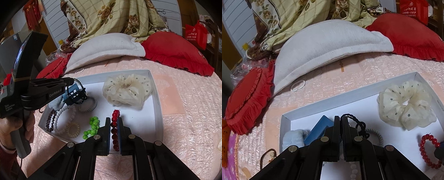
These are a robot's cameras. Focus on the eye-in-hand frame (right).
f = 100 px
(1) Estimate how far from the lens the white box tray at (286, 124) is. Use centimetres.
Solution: 21.3 cm
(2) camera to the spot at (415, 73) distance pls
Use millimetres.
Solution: 179 mm
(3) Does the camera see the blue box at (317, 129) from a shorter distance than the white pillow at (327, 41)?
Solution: yes
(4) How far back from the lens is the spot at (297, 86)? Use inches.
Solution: 12.3 in
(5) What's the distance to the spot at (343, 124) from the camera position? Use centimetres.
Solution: 10.1 cm
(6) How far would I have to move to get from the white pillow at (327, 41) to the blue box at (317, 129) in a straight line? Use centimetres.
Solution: 22.0 cm
